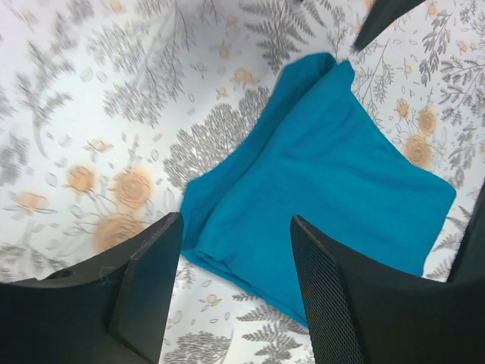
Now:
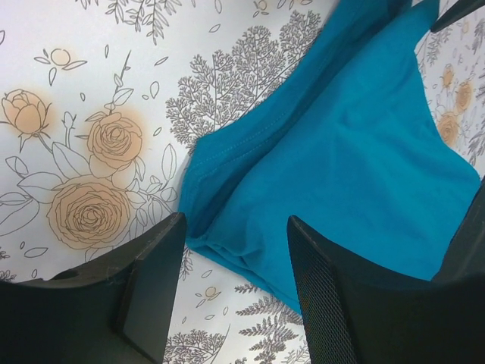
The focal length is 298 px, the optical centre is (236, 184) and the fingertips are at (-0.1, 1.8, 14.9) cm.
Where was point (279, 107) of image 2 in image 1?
[246, 153]
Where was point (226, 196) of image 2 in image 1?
[207, 218]
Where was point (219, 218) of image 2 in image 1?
[202, 233]
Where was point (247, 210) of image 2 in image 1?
[221, 226]
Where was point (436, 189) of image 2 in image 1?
[402, 200]
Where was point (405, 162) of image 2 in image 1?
[366, 181]
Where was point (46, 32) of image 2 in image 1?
[90, 133]
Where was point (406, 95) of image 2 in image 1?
[352, 129]
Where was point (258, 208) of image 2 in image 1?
[230, 225]
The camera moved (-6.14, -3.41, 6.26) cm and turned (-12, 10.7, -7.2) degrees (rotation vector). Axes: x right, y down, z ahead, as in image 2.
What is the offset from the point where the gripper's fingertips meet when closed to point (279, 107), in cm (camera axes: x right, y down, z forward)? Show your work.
Match in image 1: (246, 153)
Lens distortion: small
Without the rotation = (246, 153) rotated by (12, -10.7, 7.2) degrees = (197, 85)
Disparity in x = 197 − 279 = -82 px
Pixels from centre = 197 − 236 = -39 px
Depth = (focal length × move right − pixels from centre × move ahead) / disparity = (298 × (-6.14) − (-39) × 6.26) / (-82) = (-1829.72 − (-244.14)) / (-82) = -1585.58 / (-82) = 19.3 cm
Right of the camera = (x − centre x) × depth / focal length = (279 − 236) × 19.3 / 298 = 2.8 cm
Down from the camera = (y − centre y) × depth / focal length = (107 − 184) × 19.3 / 298 = -5.0 cm
From the fingertips = (right, down, depth) − fingertips = (2.8, -5.0, 19.3) − (-0.1, 1.8, 14.9) = (2.9, -6.8, 4.4) cm
Between the fingers? no
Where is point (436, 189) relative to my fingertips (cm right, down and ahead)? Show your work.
Match in image 1: (402, 200)
Lens distortion: small
Without the rotation = (402, 200) rotated by (12, -10.7, 7.2) degrees = (337, 154)
Disparity in x = 337 − 436 = -99 px
Pixels from centre = 337 − 236 = 101 px
Depth = (focal length × move right − pixels from centre × move ahead) / disparity = (298 × (-6.14) − 101 × 6.26) / (-99) = (-1829.72 − 632.26) / (-99) = -2461.98 / (-99) = 24.9 cm
Right of the camera ≈ 16.9 cm
Down from the camera ≈ 0.4 cm
From the fingertips = (right, down, depth) − fingertips = (16.9, 0.4, 24.9) − (-0.1, 1.8, 14.9) = (17.0, -1.4, 10.0) cm
Between the fingers? no
